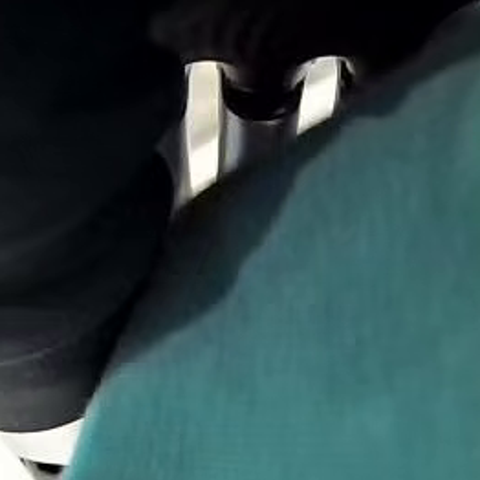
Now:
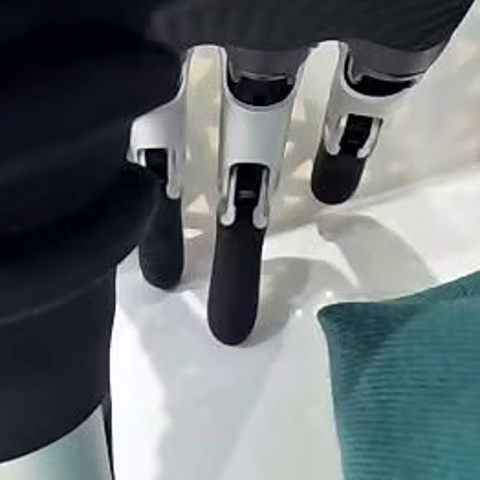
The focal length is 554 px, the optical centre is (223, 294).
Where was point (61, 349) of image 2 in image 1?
on the gripper
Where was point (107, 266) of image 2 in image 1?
on the gripper
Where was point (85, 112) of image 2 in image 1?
on the gripper
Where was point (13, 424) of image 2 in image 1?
on the gripper
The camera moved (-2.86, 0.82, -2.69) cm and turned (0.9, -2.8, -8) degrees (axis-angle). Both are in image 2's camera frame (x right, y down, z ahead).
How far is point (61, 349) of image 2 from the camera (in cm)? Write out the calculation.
Match in image 1: it moves with the camera, so can't triangulate
Depth by eye ~ 6.5 cm
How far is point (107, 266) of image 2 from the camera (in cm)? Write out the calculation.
Match in image 1: it moves with the camera, so can't triangulate
Depth by eye ~ 6.3 cm
